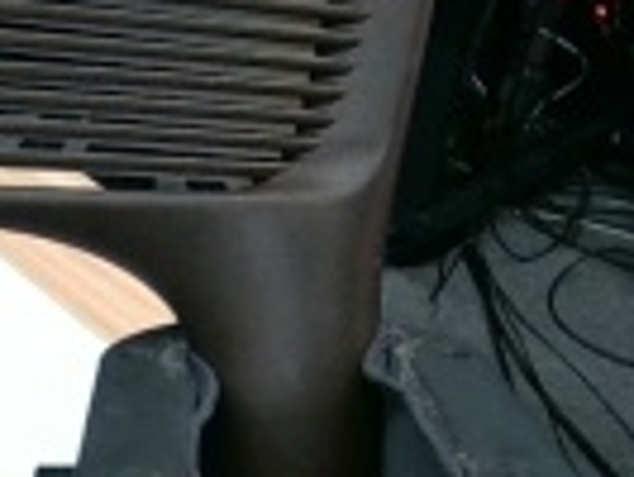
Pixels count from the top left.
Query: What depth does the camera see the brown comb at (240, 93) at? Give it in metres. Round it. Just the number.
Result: 0.10
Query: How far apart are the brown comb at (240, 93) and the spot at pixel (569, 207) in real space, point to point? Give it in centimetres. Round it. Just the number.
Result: 186
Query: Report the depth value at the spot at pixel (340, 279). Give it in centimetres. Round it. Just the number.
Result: 10
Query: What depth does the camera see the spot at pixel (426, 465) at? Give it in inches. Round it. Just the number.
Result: 3
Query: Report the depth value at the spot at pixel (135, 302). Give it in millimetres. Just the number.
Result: 437
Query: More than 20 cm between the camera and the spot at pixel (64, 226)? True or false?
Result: False.
